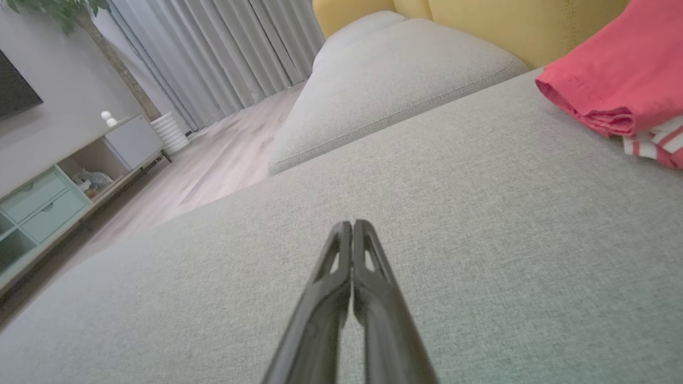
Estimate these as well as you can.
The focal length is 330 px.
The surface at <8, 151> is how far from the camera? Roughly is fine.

Approximately 2.1 meters.

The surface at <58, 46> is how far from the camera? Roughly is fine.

Approximately 2.7 meters.

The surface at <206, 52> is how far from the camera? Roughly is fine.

Approximately 3.6 meters.

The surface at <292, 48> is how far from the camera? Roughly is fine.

Approximately 3.5 meters.

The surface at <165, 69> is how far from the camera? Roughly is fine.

Approximately 3.6 meters.

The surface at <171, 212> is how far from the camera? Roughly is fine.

Approximately 1.8 meters.

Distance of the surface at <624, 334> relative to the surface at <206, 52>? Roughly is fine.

Approximately 4.1 meters.

